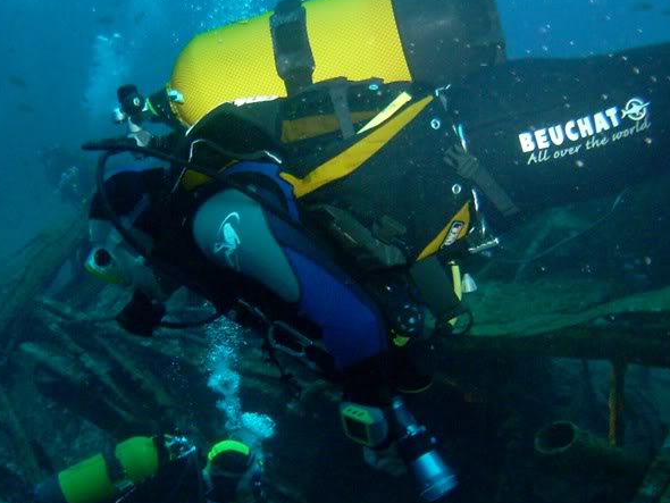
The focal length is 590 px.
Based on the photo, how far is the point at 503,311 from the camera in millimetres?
4708

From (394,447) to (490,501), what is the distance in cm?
270

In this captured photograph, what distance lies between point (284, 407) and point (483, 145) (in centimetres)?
297

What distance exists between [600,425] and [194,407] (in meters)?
3.90

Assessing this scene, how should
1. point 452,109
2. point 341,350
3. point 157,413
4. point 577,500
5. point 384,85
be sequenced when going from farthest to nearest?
point 157,413 → point 577,500 → point 452,109 → point 384,85 → point 341,350

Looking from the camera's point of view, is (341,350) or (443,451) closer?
(341,350)

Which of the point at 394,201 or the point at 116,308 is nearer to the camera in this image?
the point at 394,201

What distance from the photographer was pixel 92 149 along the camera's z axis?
2.93 m

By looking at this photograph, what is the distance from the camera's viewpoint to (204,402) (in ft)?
20.3

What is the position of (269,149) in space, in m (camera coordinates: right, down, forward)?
(-0.34, -0.52, 2.93)

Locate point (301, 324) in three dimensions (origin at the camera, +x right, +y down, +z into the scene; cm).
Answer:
(-15, 30, 244)

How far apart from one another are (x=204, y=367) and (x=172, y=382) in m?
0.45

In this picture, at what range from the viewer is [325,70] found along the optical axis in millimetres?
3337

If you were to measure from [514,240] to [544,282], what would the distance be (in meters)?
1.27

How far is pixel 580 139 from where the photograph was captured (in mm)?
3800

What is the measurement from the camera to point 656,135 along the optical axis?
13.1ft

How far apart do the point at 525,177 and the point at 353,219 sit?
1663mm

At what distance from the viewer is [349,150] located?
260 cm

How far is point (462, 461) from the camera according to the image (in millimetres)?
4934

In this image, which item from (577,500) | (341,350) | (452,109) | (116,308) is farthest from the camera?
(116,308)

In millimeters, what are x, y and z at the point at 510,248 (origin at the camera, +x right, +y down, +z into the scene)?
(1839, -50, 6597)

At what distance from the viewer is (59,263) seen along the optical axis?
779cm

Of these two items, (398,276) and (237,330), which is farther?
(237,330)
